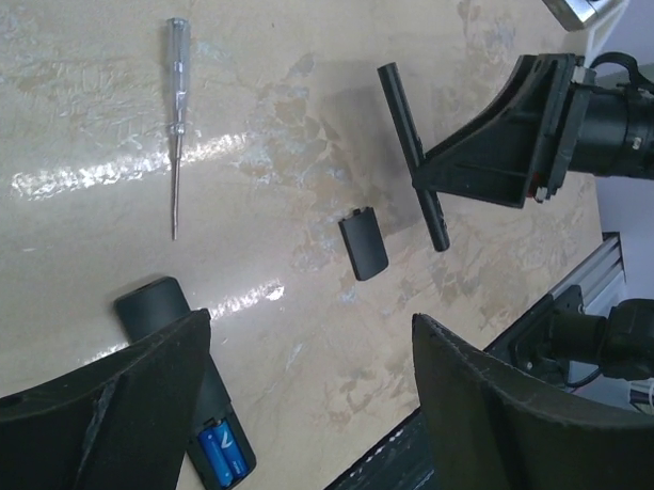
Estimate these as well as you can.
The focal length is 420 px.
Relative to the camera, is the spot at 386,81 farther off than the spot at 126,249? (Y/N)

Y

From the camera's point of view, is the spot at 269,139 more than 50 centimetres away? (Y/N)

N

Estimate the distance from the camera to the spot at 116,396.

8.1 centimetres or so.

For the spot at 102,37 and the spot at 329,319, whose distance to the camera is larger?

I'd go with the spot at 329,319.

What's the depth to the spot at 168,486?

Roughly 10.7 centimetres from the viewpoint.

